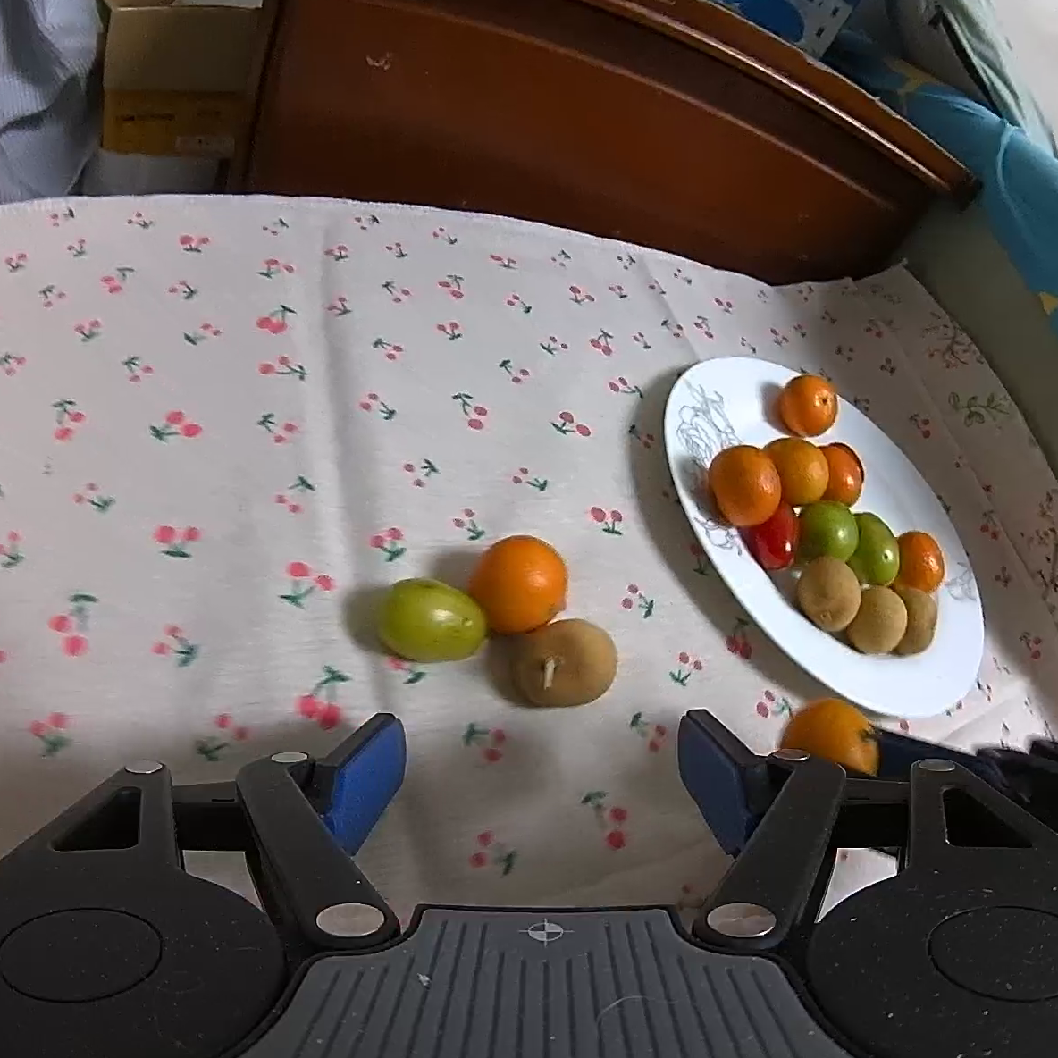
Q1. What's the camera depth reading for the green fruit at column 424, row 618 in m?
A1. That's 0.179 metres.

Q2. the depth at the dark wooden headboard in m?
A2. Close to 0.309 metres.

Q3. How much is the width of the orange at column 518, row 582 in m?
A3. I'd say 0.028 metres.

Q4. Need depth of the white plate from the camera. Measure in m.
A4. I'd say 0.313 metres.

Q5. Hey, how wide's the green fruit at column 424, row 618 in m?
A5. Looks like 0.030 metres.

